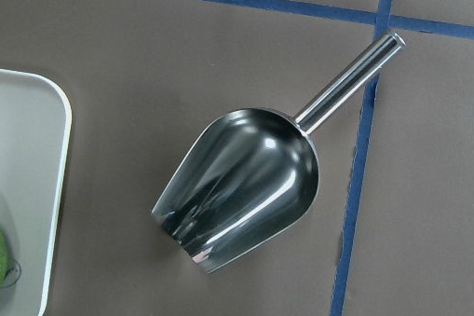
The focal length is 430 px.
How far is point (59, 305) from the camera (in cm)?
37.3
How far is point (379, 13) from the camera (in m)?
0.355
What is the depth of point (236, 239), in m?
0.343
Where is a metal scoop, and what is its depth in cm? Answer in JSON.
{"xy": [245, 182], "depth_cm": 33.3}
